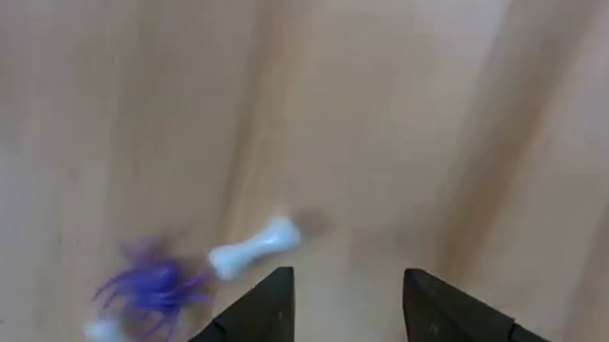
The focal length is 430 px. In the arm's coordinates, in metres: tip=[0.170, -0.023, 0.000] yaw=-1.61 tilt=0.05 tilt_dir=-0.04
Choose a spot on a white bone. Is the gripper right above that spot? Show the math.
White bone: pixel (255, 245)
Where the gripper would land: (347, 266)
Gap right in the picture ≈ -0.025 m
Gap up in the picture ≈ 0.007 m
Picture right, in the arm's axes = (cos(yaw), sin(yaw)) = (cos(-1.61), sin(-1.61)) = (-0.039, -0.999)
Picture up, in the arm's axes = (-sin(yaw), cos(yaw)) = (0.999, -0.039)
Move = gap right × picture right + gap up × picture up = -0.025 × (-0.039, -0.999) + 0.007 × (0.999, -0.039) = (0.008, 0.025) m
New position = tip + move = (0.170, -0.023) + (0.008, 0.025) = (0.178, 0.002) m
Length of the move = √(0.008² + 0.025²) = 0.026 m
Lined up (within 0.02 m)? 0.026 ≥ 0.02, so no
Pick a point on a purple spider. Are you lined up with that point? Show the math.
Purple spider: pixel (151, 286)
Where the gripper would land: (347, 266)
Gap right in the picture ≈ -0.056 m
Gap up in the picture ≈ -0.006 m
Picture right, in the arm's axes = (cos(yaw), sin(yaw)) = (cos(-1.61), sin(-1.61)) = (-0.039, -0.999)
Picture up, in the arm's axes = (-sin(yaw), cos(yaw)) = (0.999, -0.039)
Move = gap right × picture right + gap up × picture up = -0.056 × (-0.039, -0.999) + (-0.006) × (0.999, -0.039) = (-0.004, 0.056) m
New position = tip + move = (0.170, -0.023) + (-0.004, 0.056) = (0.166, 0.033) m
Length of the move = √((-0.004)² + 0.056²) = 0.056 m
Lined up (within 0.02 m)? 0.056 ≥ 0.02, so no
